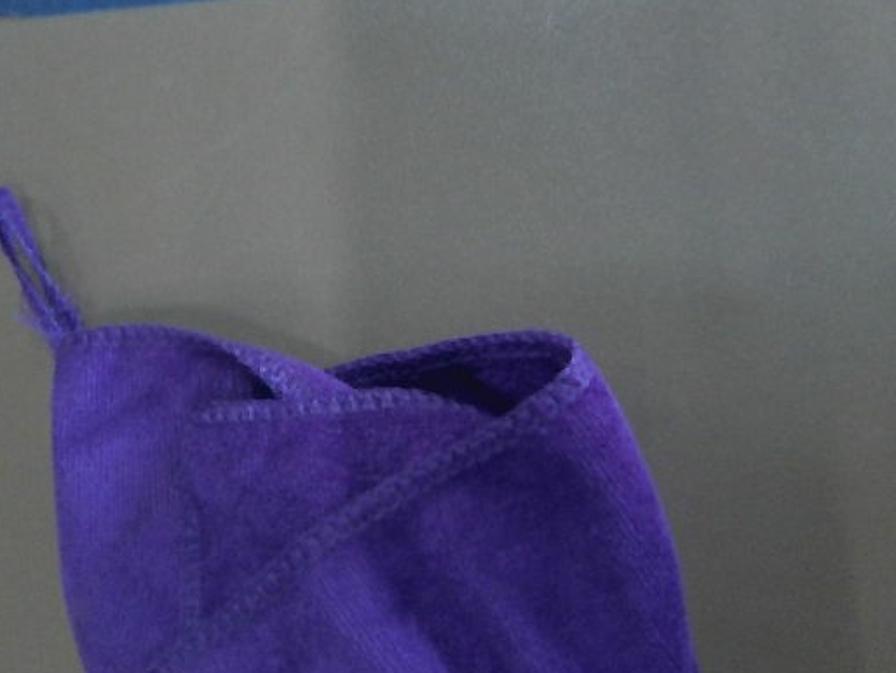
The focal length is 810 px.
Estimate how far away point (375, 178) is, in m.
0.201
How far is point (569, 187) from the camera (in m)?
0.195
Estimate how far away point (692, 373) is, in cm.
18.7
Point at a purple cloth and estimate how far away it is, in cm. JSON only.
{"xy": [422, 527], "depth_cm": 16.4}
